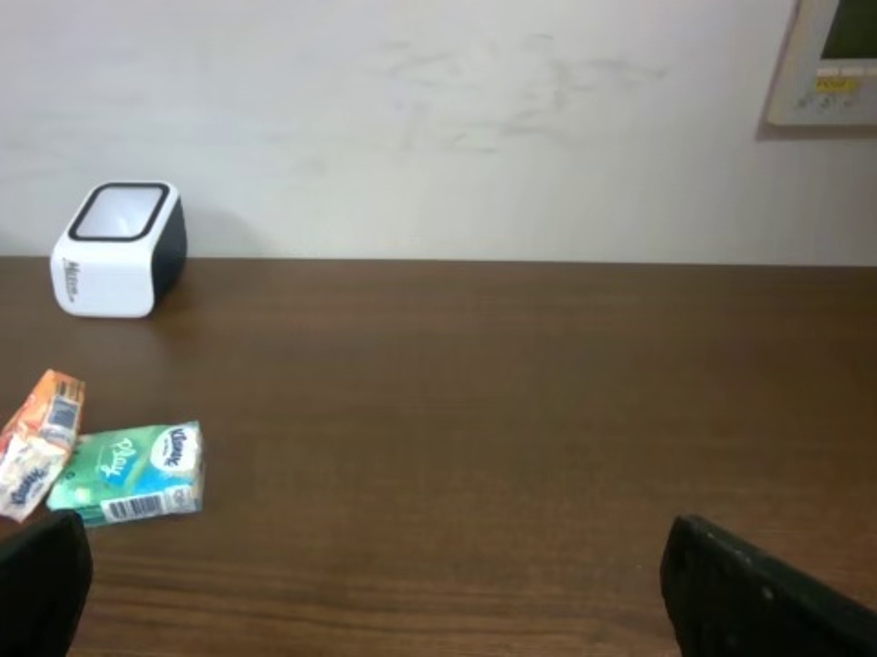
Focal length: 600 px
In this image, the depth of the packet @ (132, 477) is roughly 31 cm.
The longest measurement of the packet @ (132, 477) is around 7 cm.
